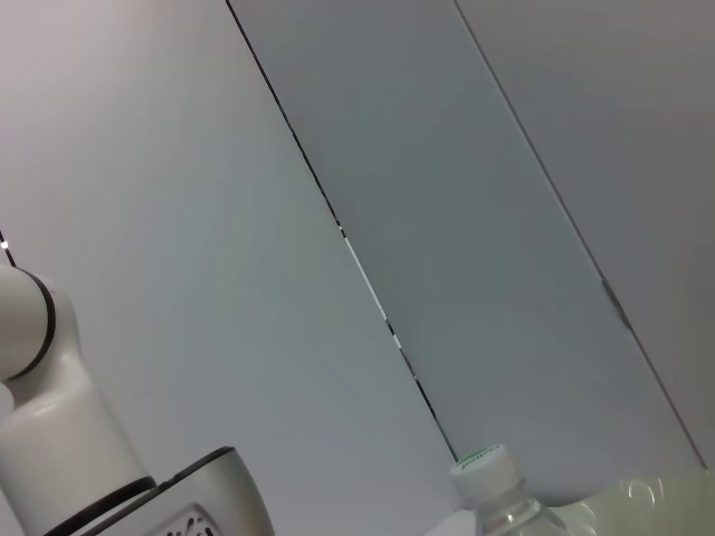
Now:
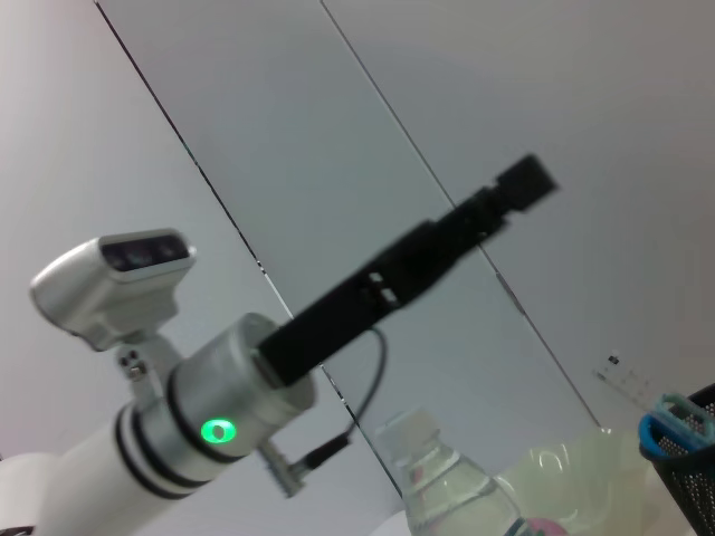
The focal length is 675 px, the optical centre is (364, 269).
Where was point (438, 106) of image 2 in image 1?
[554, 88]
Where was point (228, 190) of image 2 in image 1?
[319, 156]
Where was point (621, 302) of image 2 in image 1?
out of view
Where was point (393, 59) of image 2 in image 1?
[508, 32]
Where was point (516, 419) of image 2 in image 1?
[606, 436]
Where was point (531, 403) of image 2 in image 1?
[625, 422]
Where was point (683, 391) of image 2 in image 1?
out of view
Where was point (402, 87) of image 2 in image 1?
[515, 64]
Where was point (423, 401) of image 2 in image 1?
[504, 399]
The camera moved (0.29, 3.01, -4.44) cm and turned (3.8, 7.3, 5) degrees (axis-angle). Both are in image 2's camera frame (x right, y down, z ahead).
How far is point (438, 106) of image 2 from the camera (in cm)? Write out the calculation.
Match in image 1: (554, 88)
Lens distortion: small
Without the rotation = (554, 88) rotated by (-3.8, -7.3, -5) degrees = (448, 128)
Disparity in y = 128 - 106 = 22 px
Pixels from centre = 128 - 269 = -141 px
Depth = (focal length × move down - pixels from centre × move ahead) / disparity = (675 × 3.01 - (-141) × (-4.44)) / 22 = (2031.75 - 626.04) / 22 = 1405.71 / 22 = 63.9 cm
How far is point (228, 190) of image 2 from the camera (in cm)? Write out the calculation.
Match in image 1: (319, 156)
Lens distortion: small
Without the rotation = (319, 156) rotated by (-3.8, -7.3, -5) degrees = (224, 208)
Disparity in y = 208 - 190 = 18 px
Pixels from centre = 208 - 269 = -61 px
Depth = (focal length × move down - pixels from centre × move ahead) / disparity = (675 × 3.01 - (-61) × (-4.44)) / 18 = (2031.75 - 270.84) / 18 = 1760.91 / 18 = 97.8 cm
